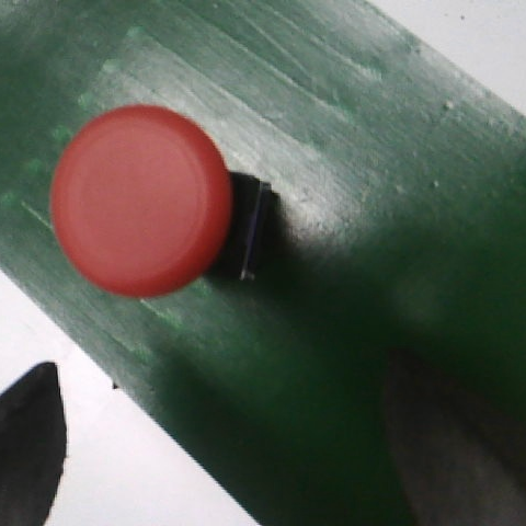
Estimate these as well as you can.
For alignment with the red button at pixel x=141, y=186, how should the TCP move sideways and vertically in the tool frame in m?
left 0.016, up 0.048
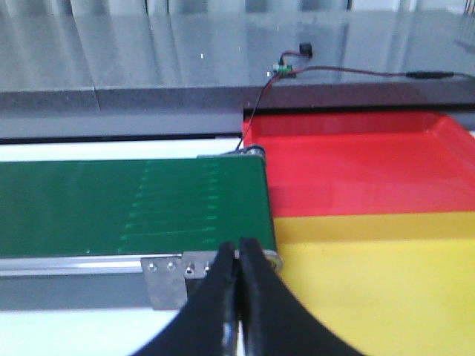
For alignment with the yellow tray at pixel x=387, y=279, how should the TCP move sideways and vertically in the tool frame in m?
right 0.141, down 0.153
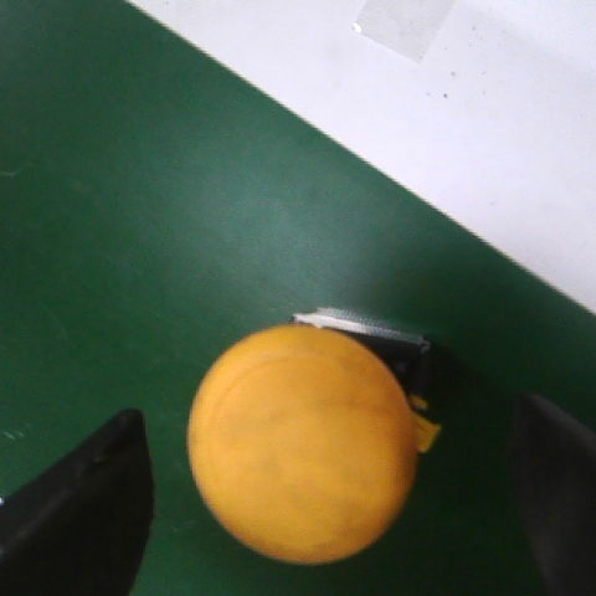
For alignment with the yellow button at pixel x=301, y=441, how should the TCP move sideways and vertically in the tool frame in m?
left 0.007, up 0.011
